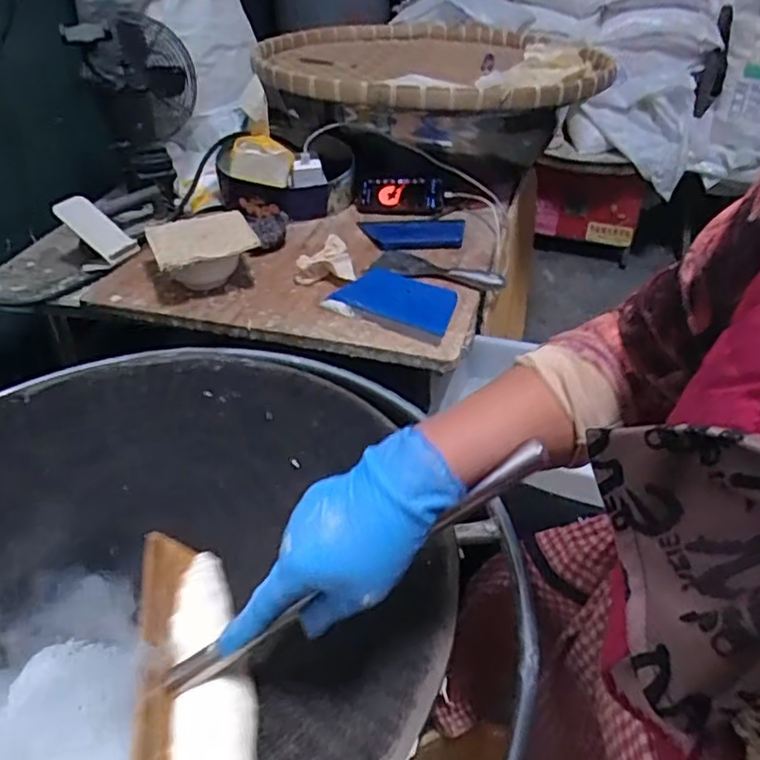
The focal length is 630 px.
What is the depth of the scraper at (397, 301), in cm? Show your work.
Edges: (330, 294), (446, 331)
Physical size ≈ 17.7 cm
Apparent size = √((446 − 330)² + (331 − 294)²) = 122 px
Distance = focal length × physical size ÷ apparent size = 630 × 17.7 ÷ 122 = 91.4 cm
